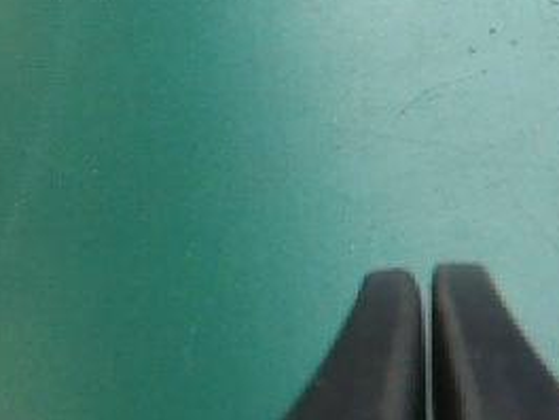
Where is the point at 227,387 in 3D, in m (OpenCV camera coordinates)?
(-0.014, 0.050, 0.313)

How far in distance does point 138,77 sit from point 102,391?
12.6cm

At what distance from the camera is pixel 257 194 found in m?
0.355

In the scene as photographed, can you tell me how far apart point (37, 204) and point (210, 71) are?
0.078 m

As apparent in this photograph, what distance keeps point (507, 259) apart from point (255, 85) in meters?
0.117

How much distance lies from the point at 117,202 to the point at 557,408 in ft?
0.932

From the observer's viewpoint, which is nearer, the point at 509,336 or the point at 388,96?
the point at 509,336

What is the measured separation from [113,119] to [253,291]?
0.092m

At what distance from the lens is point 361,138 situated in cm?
36.3

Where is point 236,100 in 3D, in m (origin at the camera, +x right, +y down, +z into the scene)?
(-0.016, -0.039, 0.382)

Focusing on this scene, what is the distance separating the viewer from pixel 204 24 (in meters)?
0.409

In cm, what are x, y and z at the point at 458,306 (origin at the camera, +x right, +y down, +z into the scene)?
(1.8, 1.0, 10.5)

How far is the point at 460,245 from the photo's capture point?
0.331 m

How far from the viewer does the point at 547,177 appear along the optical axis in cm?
34.4

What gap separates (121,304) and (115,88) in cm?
9.4

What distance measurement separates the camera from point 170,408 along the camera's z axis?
31.2 cm

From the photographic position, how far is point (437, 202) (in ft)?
1.125

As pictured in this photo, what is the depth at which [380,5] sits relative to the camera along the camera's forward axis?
15.93 inches

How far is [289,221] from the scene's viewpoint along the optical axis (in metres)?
0.346

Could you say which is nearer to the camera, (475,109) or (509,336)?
(509,336)
